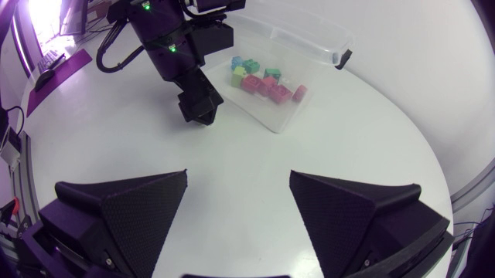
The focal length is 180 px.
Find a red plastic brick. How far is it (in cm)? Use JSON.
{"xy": [281, 93], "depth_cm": 23.6}
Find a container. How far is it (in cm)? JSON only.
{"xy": [286, 46], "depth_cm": 16.1}
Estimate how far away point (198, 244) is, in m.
0.181
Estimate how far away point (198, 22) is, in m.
0.176
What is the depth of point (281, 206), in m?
0.224
